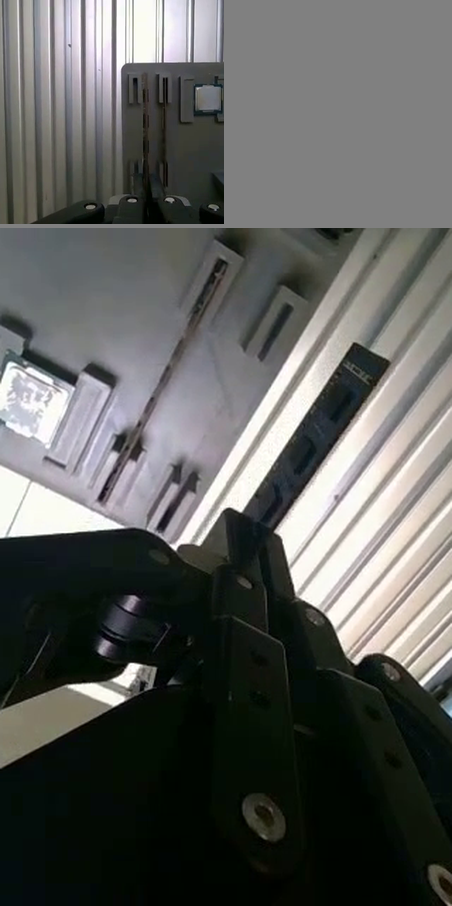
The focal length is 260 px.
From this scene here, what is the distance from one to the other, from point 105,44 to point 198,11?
0.127 meters

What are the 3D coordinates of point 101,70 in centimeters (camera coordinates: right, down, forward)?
(-1.3, -5.3, 32.9)

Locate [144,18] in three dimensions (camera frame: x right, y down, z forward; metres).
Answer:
(0.041, -0.120, 0.319)

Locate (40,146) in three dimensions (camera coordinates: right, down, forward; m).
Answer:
(-0.093, 0.045, 0.342)

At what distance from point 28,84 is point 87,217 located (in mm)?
264

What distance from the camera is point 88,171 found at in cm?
34.2

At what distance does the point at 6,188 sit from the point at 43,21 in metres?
0.224

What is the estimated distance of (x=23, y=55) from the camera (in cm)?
33.1

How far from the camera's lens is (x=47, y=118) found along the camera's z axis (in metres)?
0.338

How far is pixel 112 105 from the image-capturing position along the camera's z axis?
0.332m

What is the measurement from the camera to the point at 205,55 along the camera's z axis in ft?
1.049

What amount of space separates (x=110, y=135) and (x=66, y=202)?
0.108 m

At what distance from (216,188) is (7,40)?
33.3 centimetres

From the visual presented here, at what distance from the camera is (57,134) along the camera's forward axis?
33.9cm

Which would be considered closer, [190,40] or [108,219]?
[108,219]

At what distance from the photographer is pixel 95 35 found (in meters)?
0.325

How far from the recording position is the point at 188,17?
1.038 feet

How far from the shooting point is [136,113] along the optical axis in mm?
323

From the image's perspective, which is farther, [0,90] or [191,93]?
[0,90]

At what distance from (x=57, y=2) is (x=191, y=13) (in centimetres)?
17.1

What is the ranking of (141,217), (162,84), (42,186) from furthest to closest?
(42,186) → (162,84) → (141,217)

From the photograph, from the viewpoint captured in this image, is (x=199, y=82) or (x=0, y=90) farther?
(x=0, y=90)

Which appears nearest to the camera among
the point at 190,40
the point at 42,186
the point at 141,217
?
the point at 141,217
